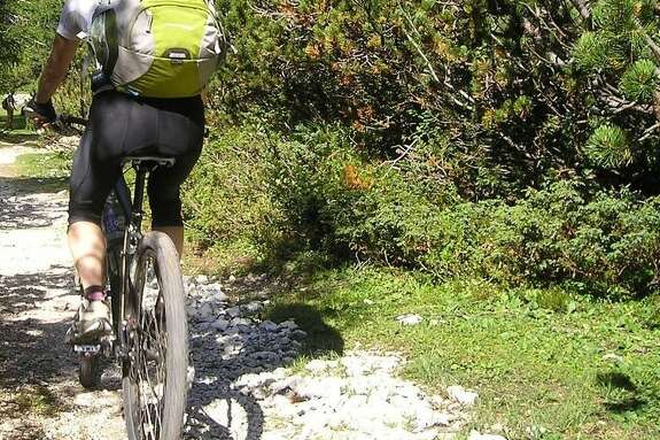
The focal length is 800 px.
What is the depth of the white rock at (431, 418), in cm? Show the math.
Endpoints: (414, 419), (448, 419)
True size ≈ 16.7 cm
Size in the image = 448 − 414 = 34 px
Depth = focal length × true size ÷ size in the image = 800 × 16.7 ÷ 34 = 392.9 cm
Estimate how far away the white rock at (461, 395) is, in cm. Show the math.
Endpoints: (445, 389), (475, 401)
True size ≈ 16.9 cm
Size in the image = √((475 − 445)² + (401 − 389)²) = 32 px
Depth = focal length × true size ÷ size in the image = 800 × 16.9 ÷ 32 = 422.5 cm
